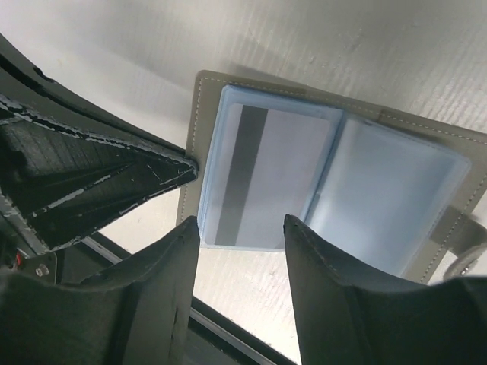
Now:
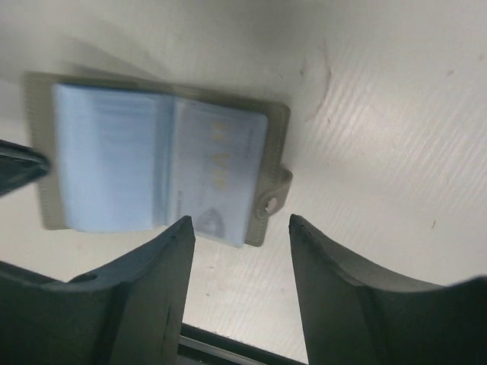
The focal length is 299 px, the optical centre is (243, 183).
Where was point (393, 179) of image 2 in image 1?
out of view
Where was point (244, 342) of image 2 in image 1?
out of view
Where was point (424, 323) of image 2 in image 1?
on the gripper
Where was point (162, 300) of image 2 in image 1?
on the gripper
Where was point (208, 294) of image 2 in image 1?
hidden
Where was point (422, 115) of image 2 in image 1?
out of view
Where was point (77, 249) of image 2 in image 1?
hidden
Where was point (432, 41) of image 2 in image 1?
out of view
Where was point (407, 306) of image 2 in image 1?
on the gripper
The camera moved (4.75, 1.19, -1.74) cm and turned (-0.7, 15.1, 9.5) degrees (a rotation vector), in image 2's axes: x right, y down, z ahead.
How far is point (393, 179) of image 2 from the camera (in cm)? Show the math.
In image 1: out of view, so can't triangulate
Estimated depth ≈ 20.8 cm
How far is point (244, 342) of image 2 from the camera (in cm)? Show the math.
In image 1: out of view, so can't triangulate
Estimated depth ≈ 27.3 cm
